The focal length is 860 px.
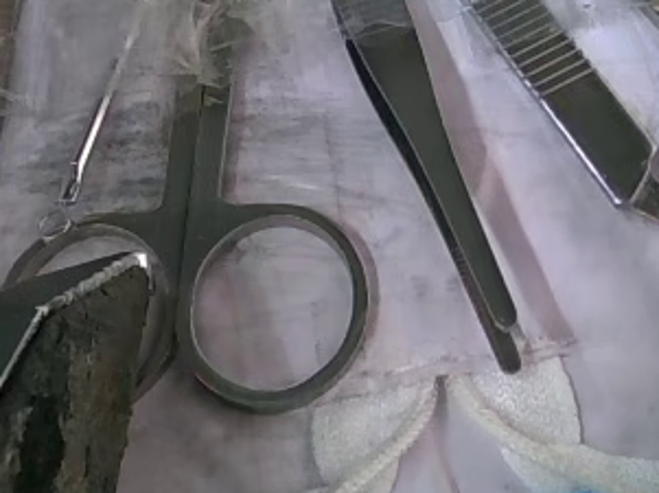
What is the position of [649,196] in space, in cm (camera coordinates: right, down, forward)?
(3.9, -0.6, 10.4)

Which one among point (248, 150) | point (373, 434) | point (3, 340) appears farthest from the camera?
point (248, 150)

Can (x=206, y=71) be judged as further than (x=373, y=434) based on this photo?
Yes

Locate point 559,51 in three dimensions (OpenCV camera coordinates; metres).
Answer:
(0.032, -0.027, 0.116)

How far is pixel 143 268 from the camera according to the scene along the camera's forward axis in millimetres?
98

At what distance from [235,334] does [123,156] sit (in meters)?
0.030

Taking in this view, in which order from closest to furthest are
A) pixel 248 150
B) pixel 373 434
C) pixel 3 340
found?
pixel 3 340, pixel 373 434, pixel 248 150

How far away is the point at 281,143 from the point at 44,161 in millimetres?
31

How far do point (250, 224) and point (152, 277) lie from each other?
0.045ft

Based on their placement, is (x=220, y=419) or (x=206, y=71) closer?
(x=220, y=419)

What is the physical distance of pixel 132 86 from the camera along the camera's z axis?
11.9 centimetres

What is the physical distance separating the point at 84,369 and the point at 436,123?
2.14 inches

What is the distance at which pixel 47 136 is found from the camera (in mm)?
117

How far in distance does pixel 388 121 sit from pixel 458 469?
0.046 meters

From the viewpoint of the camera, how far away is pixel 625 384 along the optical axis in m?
0.094

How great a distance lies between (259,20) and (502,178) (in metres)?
0.042

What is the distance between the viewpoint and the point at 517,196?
0.106m

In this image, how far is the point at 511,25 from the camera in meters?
0.119

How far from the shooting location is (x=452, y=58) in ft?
0.384

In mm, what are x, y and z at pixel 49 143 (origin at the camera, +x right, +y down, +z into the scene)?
(-37, -14, 116)

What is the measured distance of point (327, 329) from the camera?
10.1 cm

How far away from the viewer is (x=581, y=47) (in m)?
0.116
